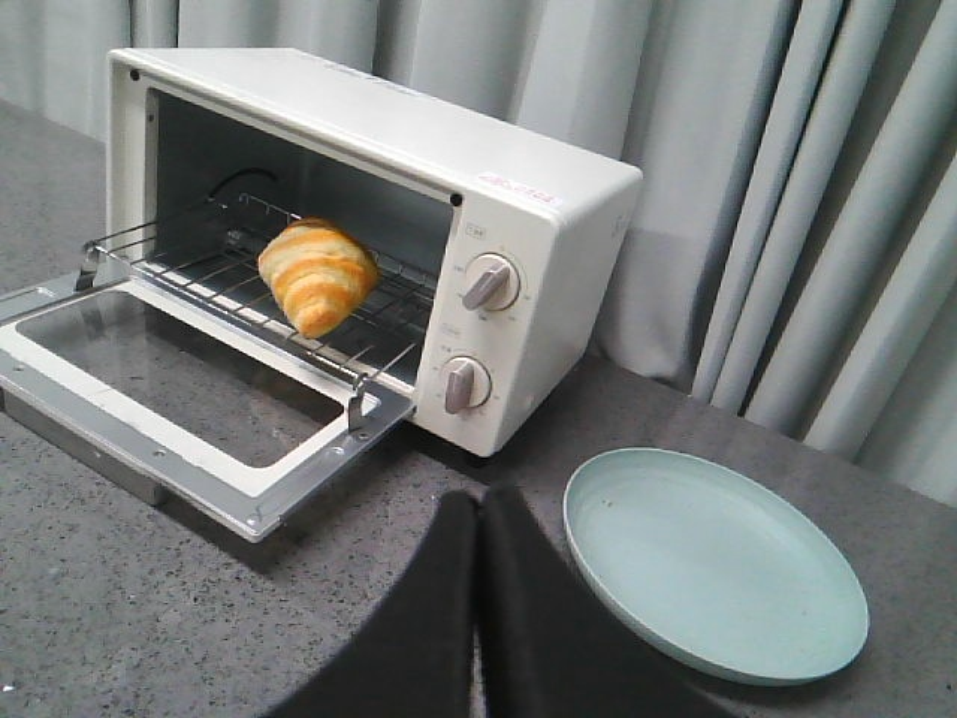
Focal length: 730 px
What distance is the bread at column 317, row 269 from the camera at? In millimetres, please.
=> 512 mm
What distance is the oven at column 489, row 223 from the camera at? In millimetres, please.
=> 449 mm
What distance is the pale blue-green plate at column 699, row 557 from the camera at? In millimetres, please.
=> 502 mm
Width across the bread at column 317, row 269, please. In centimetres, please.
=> 7 cm
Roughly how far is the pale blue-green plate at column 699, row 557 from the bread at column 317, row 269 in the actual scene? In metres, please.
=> 0.33 m
